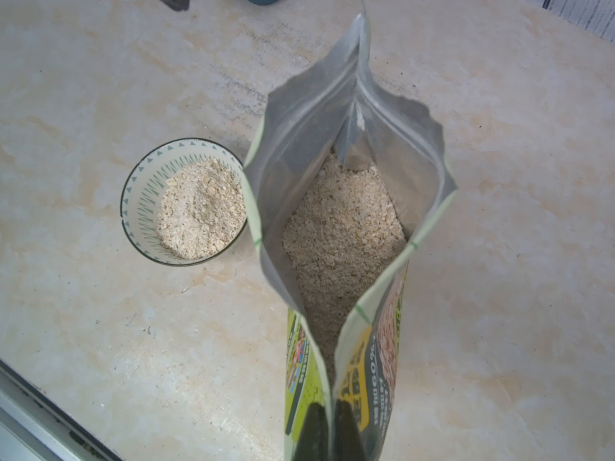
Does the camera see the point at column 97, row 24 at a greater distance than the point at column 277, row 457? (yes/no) yes
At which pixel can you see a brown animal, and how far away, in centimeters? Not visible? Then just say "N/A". N/A
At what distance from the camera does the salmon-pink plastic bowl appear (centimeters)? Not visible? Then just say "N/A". N/A
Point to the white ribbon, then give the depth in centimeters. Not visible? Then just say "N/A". N/A
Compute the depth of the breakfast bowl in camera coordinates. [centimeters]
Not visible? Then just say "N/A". 27.7 cm
